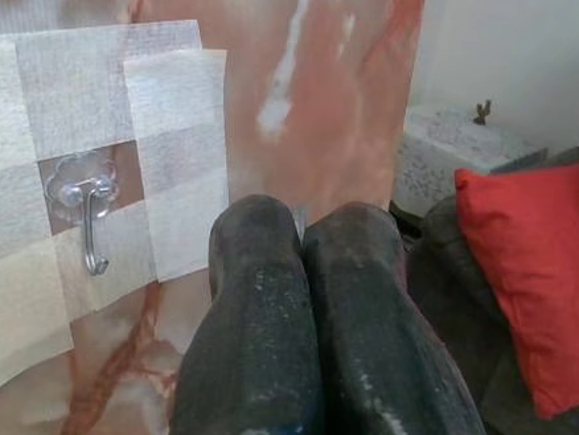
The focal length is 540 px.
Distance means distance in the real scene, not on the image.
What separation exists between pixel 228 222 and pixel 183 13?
9.3 centimetres

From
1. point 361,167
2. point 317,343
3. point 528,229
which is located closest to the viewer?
point 317,343

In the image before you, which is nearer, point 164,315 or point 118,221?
point 118,221

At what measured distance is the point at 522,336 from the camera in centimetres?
86.9

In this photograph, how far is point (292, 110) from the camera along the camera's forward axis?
0.676ft

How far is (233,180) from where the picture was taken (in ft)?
0.651

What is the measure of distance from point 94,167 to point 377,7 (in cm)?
13.2

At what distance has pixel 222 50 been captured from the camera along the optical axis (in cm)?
17.2

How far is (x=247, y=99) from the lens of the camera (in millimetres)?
188

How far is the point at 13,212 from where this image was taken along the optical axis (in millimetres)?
143

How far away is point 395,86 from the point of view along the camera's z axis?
0.247 metres

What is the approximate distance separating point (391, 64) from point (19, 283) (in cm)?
17.5

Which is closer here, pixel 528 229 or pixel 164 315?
pixel 164 315

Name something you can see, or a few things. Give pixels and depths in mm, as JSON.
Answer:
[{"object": "hook", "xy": [89, 230], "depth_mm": 163}]

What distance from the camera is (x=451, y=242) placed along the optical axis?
95.0 cm

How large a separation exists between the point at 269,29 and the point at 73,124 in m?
0.076

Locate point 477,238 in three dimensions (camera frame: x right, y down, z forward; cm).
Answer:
(30.6, 3.4, 89.3)

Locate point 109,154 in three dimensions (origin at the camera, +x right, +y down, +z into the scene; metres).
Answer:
(-0.054, -0.019, 0.157)
